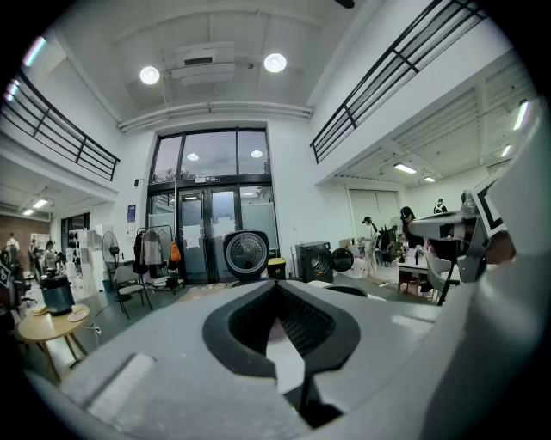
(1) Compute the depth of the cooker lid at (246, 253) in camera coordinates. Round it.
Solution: The picture puts the cooker lid at (246, 253) at a depth of 0.7 m.
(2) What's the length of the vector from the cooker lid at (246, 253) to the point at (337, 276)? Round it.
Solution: Measured point to point, the cooker lid at (246, 253) and the point at (337, 276) are 2.7 m apart.
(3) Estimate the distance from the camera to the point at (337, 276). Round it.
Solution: Along the camera's viewing axis, the point at (337, 276) is 2.6 m out.
